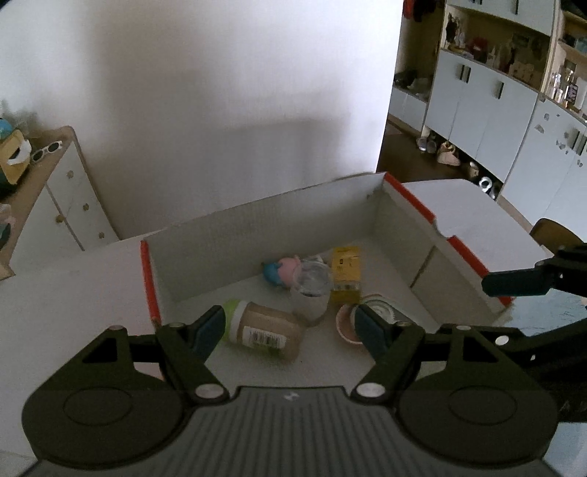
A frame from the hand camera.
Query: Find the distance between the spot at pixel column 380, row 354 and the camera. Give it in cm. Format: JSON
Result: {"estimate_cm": 10.4}
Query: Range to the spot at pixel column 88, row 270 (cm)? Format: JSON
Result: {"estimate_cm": 31.7}
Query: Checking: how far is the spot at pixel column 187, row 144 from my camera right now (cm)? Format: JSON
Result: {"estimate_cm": 88.6}
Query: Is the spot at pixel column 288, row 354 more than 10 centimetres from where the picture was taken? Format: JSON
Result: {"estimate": true}
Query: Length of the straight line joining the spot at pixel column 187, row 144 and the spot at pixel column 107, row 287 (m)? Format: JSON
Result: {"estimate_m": 0.727}
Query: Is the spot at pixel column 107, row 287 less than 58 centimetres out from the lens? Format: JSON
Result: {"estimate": true}
